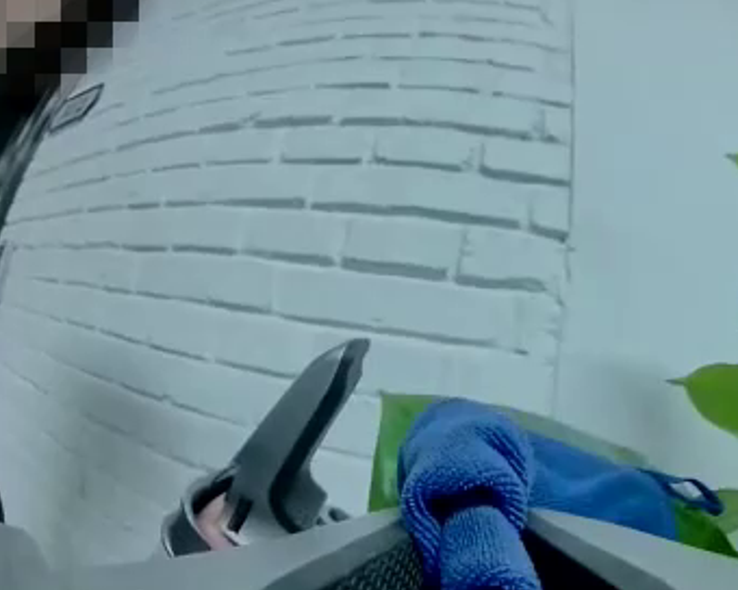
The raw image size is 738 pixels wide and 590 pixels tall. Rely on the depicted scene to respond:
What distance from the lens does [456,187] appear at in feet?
1.196

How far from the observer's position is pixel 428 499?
3.03 inches

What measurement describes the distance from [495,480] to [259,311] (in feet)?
1.186

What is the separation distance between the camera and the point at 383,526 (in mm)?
80

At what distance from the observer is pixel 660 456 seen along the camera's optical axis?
8.40 inches

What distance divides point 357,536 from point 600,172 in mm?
425

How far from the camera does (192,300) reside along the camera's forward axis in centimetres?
43.5

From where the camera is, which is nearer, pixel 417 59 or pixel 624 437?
pixel 624 437

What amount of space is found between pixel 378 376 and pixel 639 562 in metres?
0.294

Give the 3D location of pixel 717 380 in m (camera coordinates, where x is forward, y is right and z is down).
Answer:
(0.141, 0.242, 0.055)

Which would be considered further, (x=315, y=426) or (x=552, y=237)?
(x=552, y=237)

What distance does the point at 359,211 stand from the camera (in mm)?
392

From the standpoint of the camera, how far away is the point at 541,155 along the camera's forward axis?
348mm

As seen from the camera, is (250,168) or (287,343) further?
(250,168)

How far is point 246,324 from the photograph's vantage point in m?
0.397

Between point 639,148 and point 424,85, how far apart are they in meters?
0.301

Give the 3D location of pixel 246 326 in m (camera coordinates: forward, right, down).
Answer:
(0.396, -0.144, 0.034)
